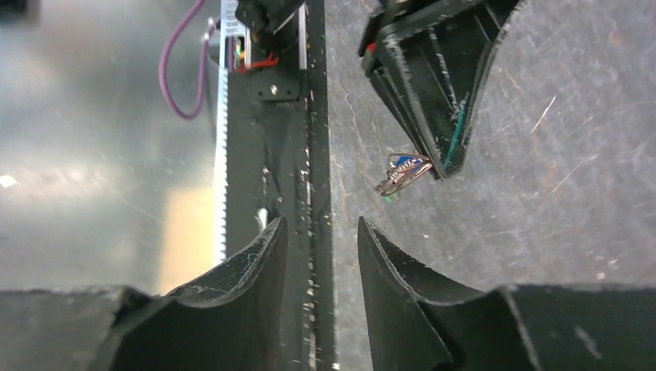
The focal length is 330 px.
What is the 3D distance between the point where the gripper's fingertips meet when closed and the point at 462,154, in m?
0.10

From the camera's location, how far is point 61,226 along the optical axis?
1.456ft

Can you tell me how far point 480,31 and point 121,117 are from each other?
47.6cm

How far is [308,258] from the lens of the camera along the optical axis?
43.7 centimetres

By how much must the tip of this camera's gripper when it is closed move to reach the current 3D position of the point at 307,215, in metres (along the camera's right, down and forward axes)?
(-0.024, 0.021, 0.300)

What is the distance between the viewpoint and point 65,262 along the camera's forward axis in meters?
0.43

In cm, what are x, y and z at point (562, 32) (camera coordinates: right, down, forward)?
(35.8, -23.3, 50.1)

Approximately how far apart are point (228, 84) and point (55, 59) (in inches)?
10.45

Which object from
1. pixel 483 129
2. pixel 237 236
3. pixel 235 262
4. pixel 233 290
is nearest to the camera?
pixel 233 290

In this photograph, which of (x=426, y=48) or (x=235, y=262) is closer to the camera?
(x=235, y=262)

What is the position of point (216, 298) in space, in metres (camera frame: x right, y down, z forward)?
(-0.022, 0.022, 0.066)

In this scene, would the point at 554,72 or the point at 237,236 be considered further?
the point at 554,72

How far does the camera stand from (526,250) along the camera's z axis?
0.44 meters

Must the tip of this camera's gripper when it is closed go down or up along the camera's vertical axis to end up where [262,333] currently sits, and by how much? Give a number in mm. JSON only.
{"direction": "down", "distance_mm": 21}

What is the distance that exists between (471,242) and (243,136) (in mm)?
342

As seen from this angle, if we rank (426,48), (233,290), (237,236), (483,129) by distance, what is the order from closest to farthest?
(233,290), (426,48), (237,236), (483,129)

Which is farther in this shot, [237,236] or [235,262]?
[237,236]

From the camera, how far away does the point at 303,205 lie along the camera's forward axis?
1.480ft

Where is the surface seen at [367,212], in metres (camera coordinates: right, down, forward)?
(0.055, 0.036, 0.450)

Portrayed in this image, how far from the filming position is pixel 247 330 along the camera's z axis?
70mm

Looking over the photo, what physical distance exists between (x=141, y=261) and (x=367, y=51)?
39.7cm

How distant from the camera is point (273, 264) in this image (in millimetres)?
106

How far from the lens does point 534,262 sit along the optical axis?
43.7 centimetres

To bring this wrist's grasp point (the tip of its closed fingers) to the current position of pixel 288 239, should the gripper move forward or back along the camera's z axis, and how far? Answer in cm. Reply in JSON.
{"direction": "forward", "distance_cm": 29.1}

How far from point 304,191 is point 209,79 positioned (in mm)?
217

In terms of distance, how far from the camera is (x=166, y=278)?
0.43 metres

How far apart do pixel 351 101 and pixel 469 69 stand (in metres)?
0.30
